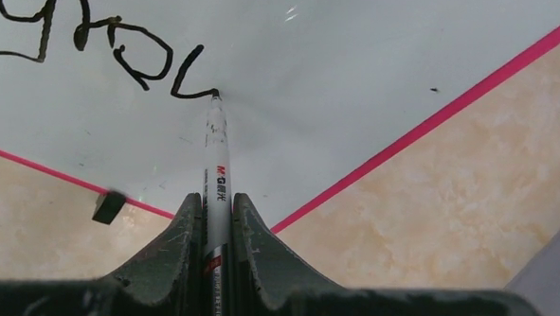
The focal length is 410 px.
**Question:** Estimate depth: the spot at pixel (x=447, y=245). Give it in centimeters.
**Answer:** 40.0cm

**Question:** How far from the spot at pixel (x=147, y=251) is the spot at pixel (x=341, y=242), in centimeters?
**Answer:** 29.3cm

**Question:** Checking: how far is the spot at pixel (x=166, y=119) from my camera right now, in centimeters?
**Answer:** 19.6cm

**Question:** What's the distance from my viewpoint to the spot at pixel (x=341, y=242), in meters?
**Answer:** 0.363m

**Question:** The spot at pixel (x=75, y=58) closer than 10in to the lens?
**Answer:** Yes

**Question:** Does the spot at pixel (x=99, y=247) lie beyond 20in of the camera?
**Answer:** No

